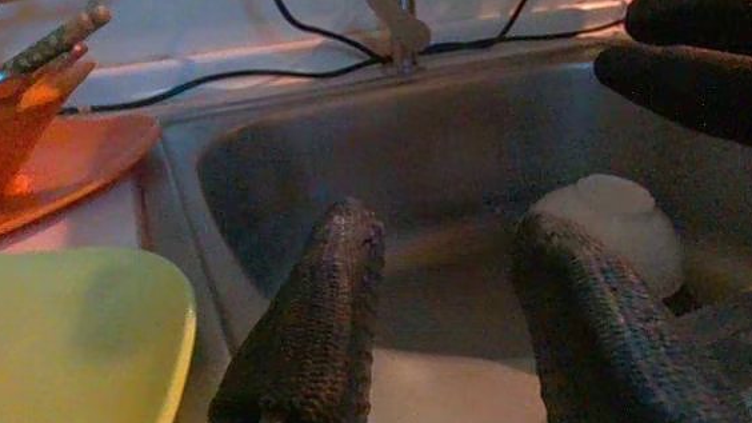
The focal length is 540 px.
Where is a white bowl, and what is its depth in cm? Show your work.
Location: (620, 222)
Edge pixels: (566, 186), (683, 264)
Span in the image = √((683 - 566)² + (264 - 186)²) = 141 px
Real span ≈ 12.8 cm
Depth = focal length × real span / span in the image = 540 × 12.8 / 141 = 49.0 cm
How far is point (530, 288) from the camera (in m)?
0.089
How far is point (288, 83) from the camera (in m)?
0.520
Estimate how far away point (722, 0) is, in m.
0.176
